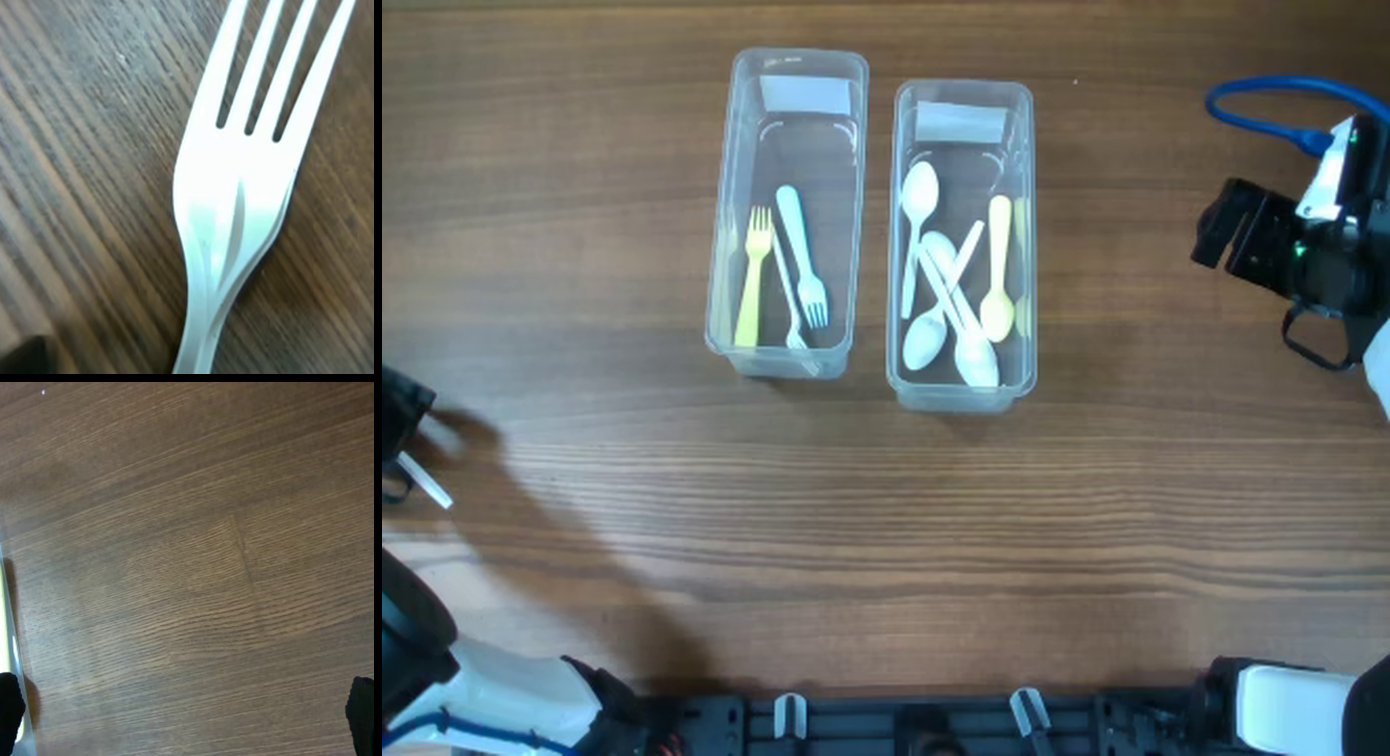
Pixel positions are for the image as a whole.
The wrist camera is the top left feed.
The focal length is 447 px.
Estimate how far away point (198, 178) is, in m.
0.103
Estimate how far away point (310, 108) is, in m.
0.105
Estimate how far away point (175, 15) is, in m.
0.100
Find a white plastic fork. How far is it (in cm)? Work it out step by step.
Pixel: (247, 187)
Edge pixels: (172, 187), (281, 223)
Apparent span = sqrt((281 - 172)**2 + (223 - 187)**2) = 115 px
True span ~ 2.7 cm
Distance from the camera = focal length * true span / apparent span = 447 * 2.7 / 115 = 10.5 cm
